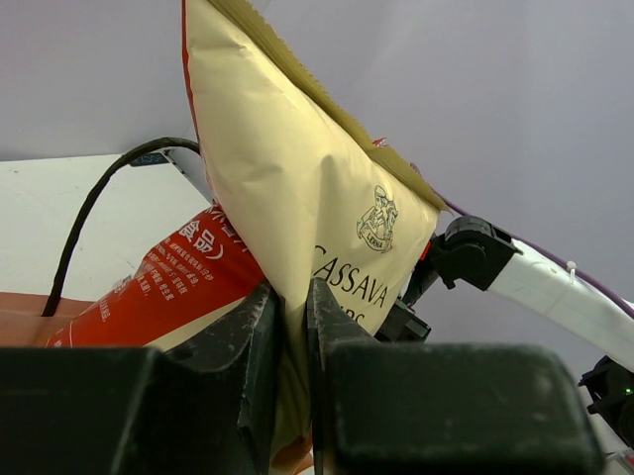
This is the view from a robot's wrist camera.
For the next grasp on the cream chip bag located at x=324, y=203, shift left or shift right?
right
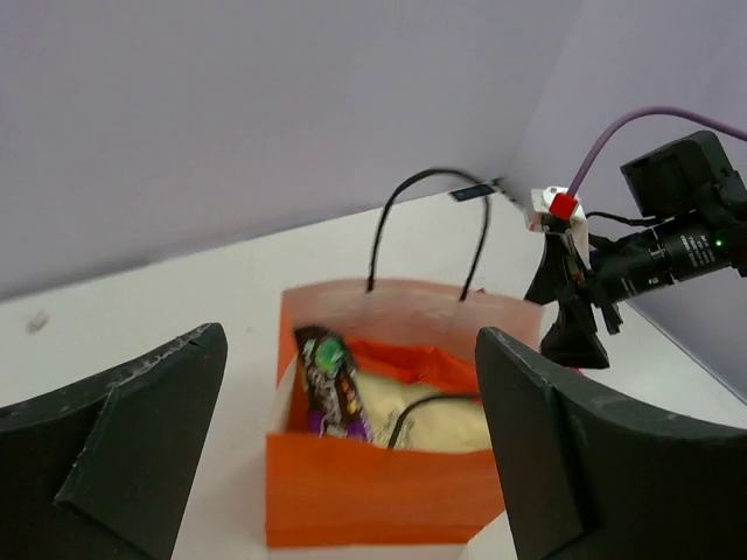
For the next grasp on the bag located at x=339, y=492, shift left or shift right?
left
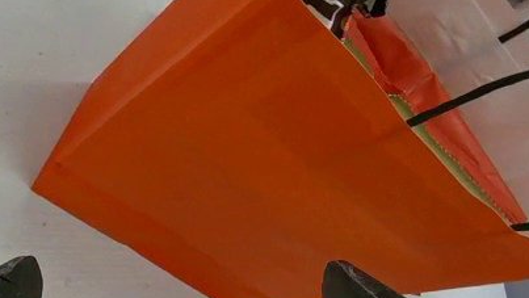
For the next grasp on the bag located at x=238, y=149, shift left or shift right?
right
